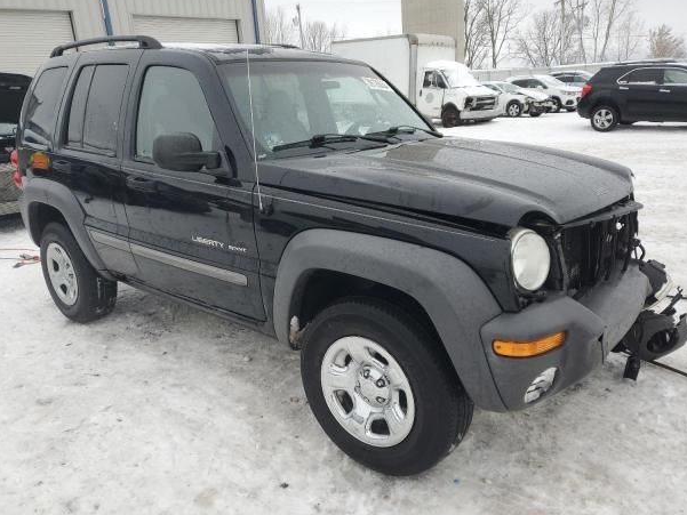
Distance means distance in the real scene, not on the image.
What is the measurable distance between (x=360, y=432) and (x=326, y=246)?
870 millimetres

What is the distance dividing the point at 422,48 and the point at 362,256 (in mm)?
18904

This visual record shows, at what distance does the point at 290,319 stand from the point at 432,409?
2.73 feet

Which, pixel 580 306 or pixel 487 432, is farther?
pixel 487 432

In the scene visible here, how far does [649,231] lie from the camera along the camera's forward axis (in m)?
6.03

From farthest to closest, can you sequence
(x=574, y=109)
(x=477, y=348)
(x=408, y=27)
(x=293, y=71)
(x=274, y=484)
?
1. (x=408, y=27)
2. (x=574, y=109)
3. (x=293, y=71)
4. (x=274, y=484)
5. (x=477, y=348)

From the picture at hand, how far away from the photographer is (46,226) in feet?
14.6

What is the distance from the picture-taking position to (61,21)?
13.9 metres

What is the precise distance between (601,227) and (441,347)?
0.90 metres

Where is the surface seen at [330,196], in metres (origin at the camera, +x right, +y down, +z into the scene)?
(-0.06, -0.27, 2.55)

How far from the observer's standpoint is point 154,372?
360 centimetres

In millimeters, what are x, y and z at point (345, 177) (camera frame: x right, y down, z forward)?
(10, -349, 2528)

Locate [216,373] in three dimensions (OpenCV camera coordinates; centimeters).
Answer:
(-78, 72, 356)

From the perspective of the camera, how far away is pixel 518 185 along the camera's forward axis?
8.02ft

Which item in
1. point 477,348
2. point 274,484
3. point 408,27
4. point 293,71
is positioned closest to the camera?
point 477,348

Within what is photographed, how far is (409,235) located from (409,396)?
0.68 meters

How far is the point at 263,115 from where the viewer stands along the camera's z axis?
303 cm

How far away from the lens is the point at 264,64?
10.7ft

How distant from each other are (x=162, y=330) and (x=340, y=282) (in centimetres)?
198

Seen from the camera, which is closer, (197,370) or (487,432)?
(487,432)

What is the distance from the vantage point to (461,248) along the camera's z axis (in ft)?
7.20

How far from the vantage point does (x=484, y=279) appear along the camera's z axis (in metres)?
2.16
